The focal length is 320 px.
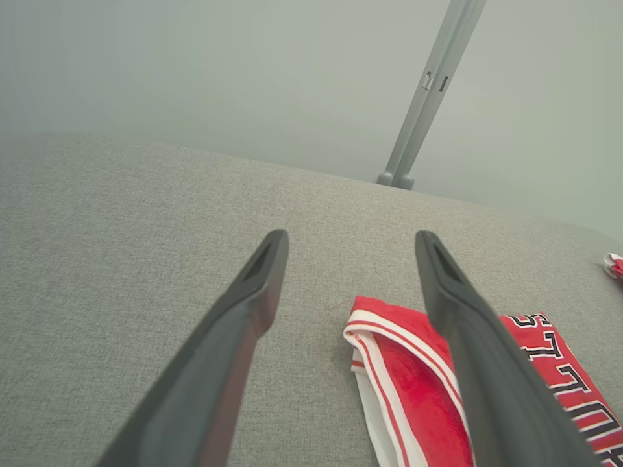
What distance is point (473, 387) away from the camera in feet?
0.22

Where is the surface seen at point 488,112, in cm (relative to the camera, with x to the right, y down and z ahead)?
(42.0, -28.8, 70.2)

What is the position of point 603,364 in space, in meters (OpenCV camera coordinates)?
(0.301, 0.137, 0.293)

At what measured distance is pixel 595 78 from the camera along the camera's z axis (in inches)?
25.55

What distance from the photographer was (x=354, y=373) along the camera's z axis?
0.802 feet

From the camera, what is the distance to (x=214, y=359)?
7.0cm

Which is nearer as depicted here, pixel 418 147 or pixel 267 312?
pixel 267 312

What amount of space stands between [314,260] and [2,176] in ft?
1.08

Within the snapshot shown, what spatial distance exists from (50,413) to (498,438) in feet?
0.80

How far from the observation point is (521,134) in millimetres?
736

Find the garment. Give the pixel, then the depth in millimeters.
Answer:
(407, 382), 216 millimeters

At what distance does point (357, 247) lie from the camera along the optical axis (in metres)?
0.35

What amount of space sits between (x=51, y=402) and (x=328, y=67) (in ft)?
2.17

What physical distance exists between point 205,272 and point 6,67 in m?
0.68

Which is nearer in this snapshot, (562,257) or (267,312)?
(267,312)

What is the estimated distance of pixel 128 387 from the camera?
21.3 cm

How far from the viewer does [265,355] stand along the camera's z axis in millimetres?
243

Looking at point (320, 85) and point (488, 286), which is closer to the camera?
point (488, 286)
